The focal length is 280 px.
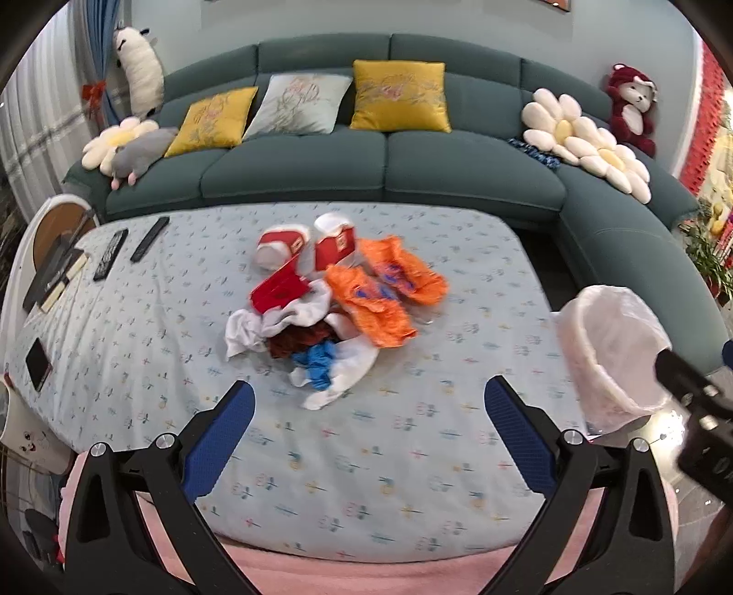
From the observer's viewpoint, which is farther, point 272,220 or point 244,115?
point 244,115

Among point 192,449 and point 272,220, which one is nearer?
point 192,449

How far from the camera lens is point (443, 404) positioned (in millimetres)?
293

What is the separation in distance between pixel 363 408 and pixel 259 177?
2.901ft

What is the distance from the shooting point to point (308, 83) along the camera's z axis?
981mm

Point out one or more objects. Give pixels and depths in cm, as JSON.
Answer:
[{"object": "teal sofa", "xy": [367, 170], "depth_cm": 86.9}, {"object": "table", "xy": [412, 458], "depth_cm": 25.4}]

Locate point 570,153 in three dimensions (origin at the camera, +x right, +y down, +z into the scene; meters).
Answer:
(0.992, -0.706, 0.976)

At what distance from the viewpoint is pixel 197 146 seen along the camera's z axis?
998 millimetres

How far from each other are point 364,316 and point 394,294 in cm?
9.4

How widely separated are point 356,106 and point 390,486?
4.392 ft

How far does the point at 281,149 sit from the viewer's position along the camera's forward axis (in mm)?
925

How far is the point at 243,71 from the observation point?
1059 mm

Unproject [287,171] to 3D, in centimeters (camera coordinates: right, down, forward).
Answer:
(-27.6, -43.3, 87.5)

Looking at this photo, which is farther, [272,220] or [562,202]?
[562,202]

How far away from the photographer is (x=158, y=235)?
51.5cm

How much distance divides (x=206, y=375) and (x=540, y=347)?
44.8 cm

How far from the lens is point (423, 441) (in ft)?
0.874

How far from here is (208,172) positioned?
89.7 centimetres
